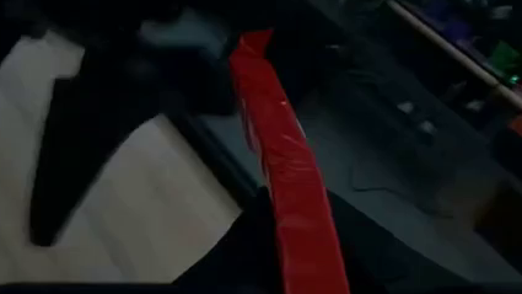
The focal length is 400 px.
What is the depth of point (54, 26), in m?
0.137
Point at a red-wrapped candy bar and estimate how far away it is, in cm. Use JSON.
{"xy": [288, 201], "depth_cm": 8.0}
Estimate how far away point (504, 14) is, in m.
3.040
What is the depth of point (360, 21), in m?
3.111
